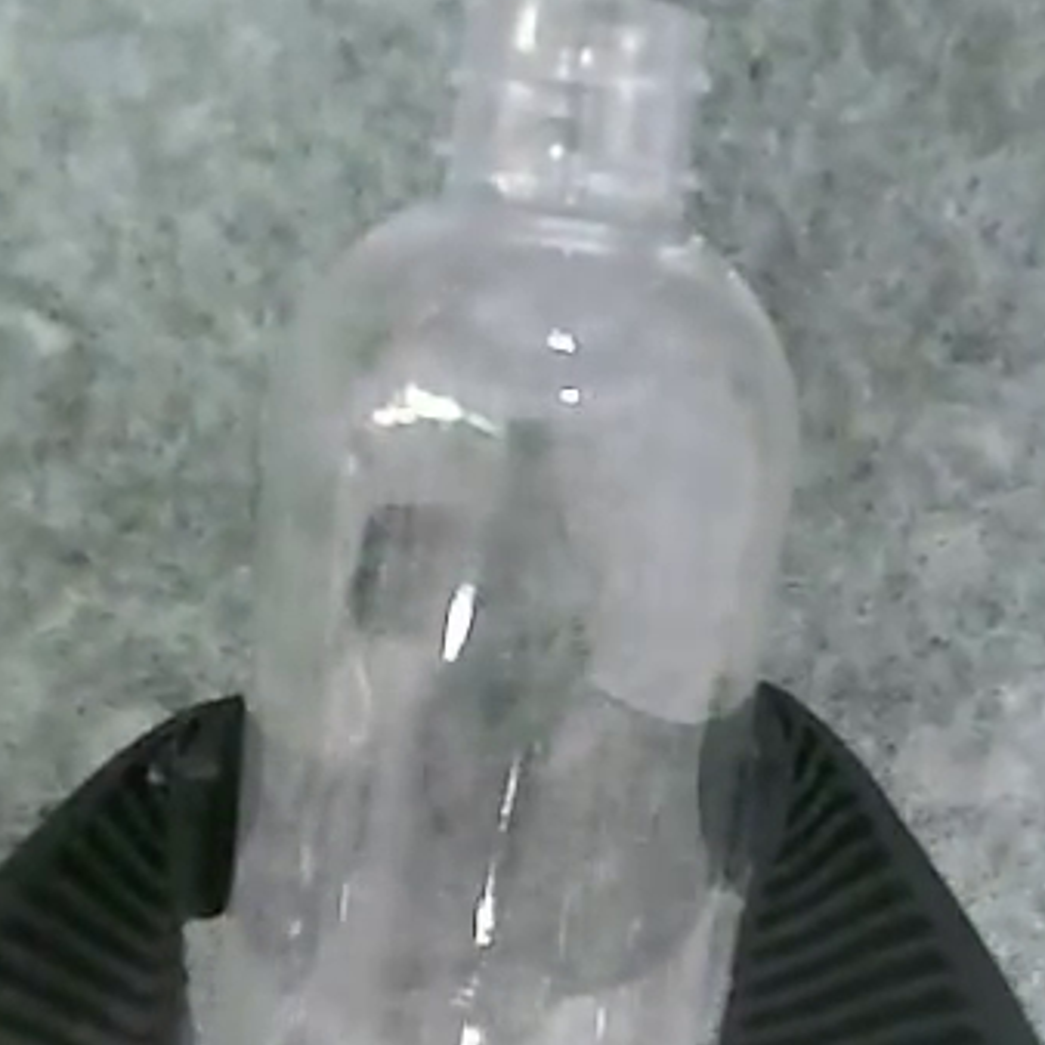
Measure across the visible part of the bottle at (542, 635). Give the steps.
Physical size ≈ 4.7 cm
Opposite edges: (257, 607), (755, 656)
Size in pixels = √((755 − 257)² + (656 − 607)²) = 500 px
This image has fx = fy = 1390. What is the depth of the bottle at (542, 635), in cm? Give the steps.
Depth = focal length × physical size ÷ size in pixels = 1390 × 4.7 ÷ 500 = 13.1 cm
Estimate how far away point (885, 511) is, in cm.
14.0
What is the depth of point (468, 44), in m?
0.121
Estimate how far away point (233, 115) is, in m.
0.119
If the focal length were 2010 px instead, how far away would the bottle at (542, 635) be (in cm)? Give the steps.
Depth = focal length × physical size ÷ size in pixels = 2010 × 4.7 ÷ 500 = 18.9 cm
